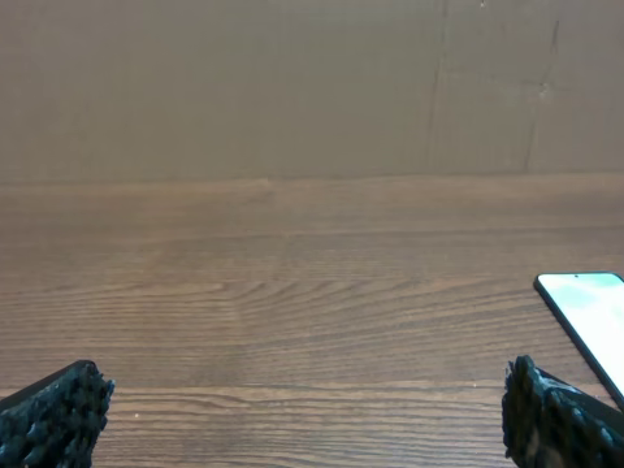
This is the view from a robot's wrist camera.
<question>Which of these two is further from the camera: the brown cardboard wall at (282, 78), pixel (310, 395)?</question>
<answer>brown cardboard wall at (282, 78)</answer>
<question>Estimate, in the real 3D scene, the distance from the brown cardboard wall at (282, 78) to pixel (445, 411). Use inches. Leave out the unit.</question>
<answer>17.6</answer>
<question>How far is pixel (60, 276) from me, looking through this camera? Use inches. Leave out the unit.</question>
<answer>16.7</answer>
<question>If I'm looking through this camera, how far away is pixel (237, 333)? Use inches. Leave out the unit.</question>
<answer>13.6</answer>
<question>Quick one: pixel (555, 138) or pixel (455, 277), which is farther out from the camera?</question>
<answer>pixel (555, 138)</answer>
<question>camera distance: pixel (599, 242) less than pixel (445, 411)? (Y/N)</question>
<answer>N</answer>
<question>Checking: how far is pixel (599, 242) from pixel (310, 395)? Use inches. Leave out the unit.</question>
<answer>14.2</answer>
